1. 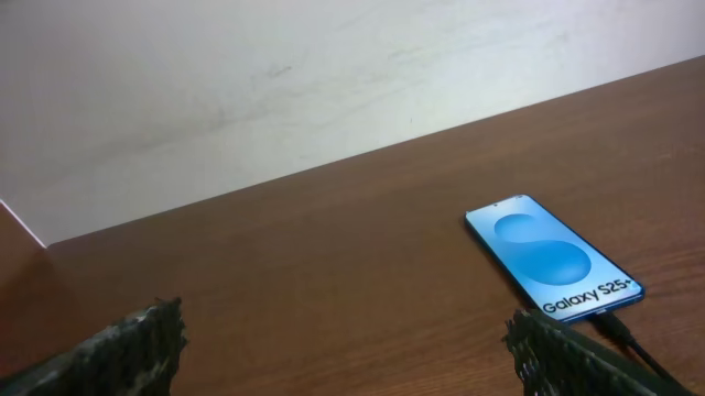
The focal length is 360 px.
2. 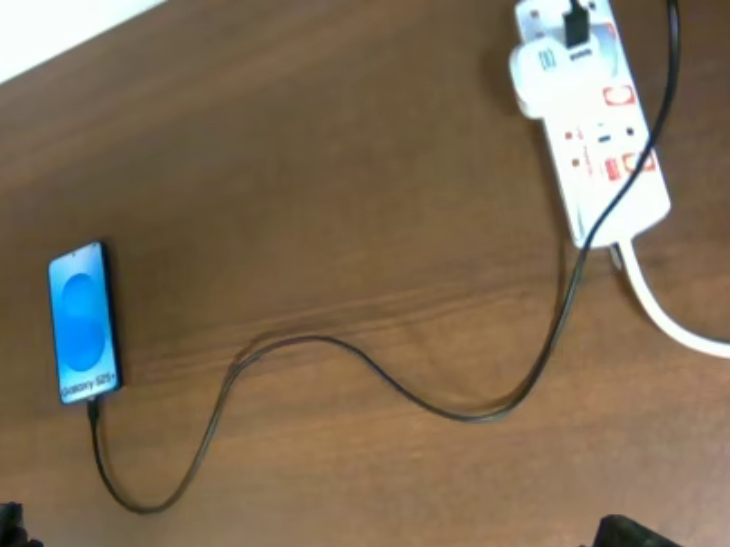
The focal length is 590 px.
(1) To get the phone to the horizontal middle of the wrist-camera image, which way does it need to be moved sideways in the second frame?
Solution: Right.
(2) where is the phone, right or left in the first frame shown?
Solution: Right.
